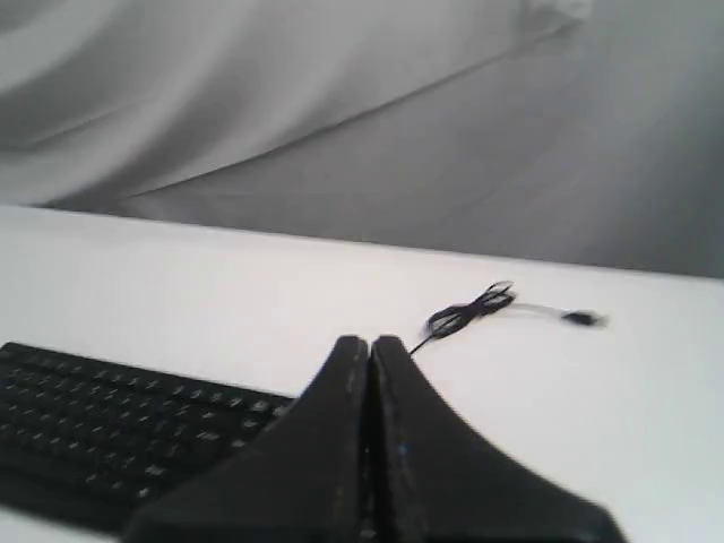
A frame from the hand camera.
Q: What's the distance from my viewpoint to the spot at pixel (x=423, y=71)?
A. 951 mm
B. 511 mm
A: A. 951 mm
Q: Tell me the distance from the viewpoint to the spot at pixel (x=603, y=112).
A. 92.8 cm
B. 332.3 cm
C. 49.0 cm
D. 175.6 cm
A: A. 92.8 cm
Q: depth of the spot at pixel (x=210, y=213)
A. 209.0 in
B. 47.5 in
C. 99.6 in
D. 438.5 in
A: B. 47.5 in
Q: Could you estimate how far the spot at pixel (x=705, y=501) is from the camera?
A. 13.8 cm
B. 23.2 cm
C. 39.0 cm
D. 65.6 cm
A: C. 39.0 cm
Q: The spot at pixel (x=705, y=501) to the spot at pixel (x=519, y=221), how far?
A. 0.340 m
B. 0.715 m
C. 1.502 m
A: B. 0.715 m
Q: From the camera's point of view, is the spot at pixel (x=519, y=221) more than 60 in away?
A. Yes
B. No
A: B. No
